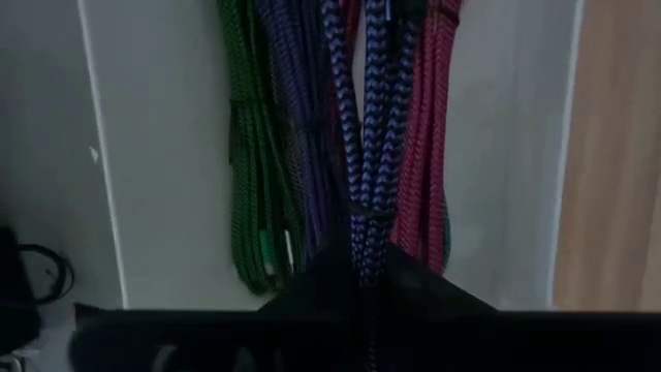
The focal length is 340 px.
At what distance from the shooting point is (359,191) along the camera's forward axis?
0.268ft

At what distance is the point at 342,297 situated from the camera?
6.4cm

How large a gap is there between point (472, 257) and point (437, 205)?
32 mm

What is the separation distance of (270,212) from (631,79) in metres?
0.148

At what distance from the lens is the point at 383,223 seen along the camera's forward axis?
0.081m

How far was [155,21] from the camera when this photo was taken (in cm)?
11.3

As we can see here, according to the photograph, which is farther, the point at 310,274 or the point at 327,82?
the point at 327,82

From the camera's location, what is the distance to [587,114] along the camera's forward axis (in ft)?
0.417

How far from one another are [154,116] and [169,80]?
0.049ft

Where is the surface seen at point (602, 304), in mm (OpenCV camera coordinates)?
(113, 48, 138)

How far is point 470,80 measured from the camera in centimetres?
13.7

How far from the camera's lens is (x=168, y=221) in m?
0.125

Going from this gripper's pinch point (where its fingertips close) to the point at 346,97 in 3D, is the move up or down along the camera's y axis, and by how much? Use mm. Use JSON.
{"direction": "up", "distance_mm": 43}

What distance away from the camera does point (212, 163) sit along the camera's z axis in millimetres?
142

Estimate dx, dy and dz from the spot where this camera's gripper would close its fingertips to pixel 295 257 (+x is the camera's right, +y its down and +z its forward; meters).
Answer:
(-0.027, 0.012, 0.043)

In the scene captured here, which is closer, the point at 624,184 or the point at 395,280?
the point at 395,280

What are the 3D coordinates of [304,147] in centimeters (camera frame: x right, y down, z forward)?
(-1.2, -1.7, 13.4)

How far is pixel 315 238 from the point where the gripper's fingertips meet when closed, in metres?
0.034

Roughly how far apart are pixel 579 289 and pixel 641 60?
0.300 ft

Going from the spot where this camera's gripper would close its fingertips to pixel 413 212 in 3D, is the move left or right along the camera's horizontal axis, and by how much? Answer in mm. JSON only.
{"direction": "right", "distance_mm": 24}

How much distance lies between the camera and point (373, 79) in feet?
0.253

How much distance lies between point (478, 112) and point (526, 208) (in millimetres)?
45

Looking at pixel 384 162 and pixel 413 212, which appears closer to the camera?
pixel 384 162

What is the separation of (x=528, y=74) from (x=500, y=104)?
15mm

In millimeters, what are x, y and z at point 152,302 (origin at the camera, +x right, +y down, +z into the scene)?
(-66, 41, 121)
